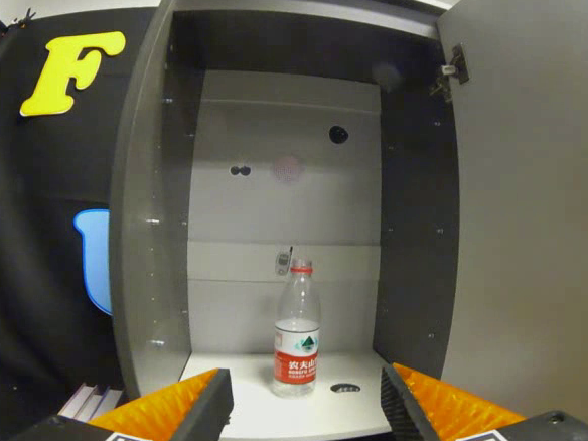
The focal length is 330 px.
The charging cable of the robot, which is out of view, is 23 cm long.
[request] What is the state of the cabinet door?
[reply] Open
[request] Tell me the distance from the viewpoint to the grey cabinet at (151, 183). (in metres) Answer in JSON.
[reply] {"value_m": 0.337}
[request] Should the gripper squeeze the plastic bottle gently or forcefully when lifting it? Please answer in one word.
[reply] Gently
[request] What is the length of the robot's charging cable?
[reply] The robot's charging cable is 23 cm long.
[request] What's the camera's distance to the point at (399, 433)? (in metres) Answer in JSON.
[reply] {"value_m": 0.100}
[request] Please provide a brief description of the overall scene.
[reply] The photo looks into a grey cabinet that holds a clear plastic bottle with a red and white label. To the left, a yellow letter F and a blue shape are displayed against a black background. Two gripper fingers with orange parts are visible at the bottom of the view.
